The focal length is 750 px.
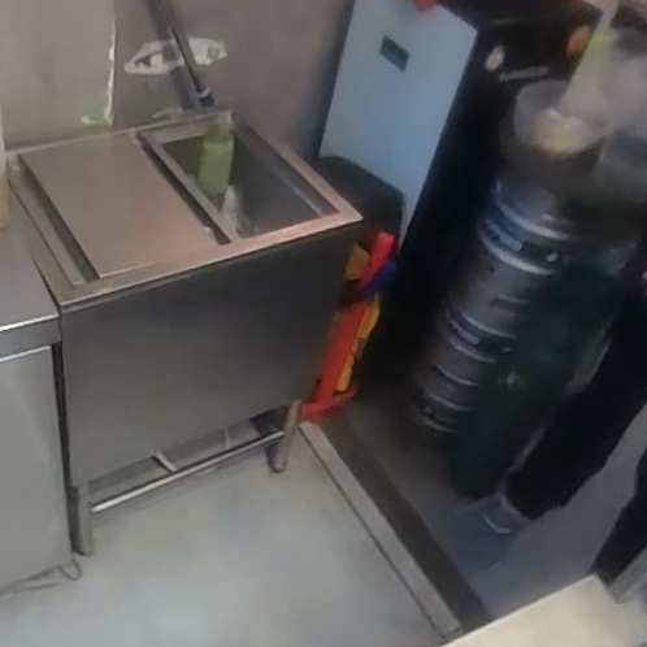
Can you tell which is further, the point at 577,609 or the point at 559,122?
the point at 559,122

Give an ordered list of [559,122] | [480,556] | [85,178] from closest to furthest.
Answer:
[85,178] < [559,122] < [480,556]

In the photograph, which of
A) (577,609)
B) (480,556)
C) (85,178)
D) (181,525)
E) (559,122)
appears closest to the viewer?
(577,609)

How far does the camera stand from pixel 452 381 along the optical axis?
2242 millimetres

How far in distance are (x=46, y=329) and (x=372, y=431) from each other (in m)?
1.45

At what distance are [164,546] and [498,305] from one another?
109.0cm

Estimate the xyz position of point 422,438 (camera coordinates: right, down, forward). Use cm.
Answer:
(29.0, 34.6, 229.9)

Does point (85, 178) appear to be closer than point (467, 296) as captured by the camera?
Yes

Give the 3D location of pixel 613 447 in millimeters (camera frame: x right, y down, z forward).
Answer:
(740, 322, 2047)

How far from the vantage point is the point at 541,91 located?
6.540 feet

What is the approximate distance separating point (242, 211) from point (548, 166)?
0.71 meters

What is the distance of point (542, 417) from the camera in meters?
2.13

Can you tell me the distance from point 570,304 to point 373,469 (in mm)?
767

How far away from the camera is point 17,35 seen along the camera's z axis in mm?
1456

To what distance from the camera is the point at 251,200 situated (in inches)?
73.14

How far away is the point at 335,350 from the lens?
6.690 ft

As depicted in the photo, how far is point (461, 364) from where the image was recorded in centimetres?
221.3

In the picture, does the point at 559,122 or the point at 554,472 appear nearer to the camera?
the point at 559,122

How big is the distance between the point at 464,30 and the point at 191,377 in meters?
1.01

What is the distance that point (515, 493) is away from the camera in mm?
2175

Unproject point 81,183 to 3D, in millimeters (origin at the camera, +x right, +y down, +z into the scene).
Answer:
(-519, -299, 1557)

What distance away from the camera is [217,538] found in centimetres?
196.3

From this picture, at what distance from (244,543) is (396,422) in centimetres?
62.5
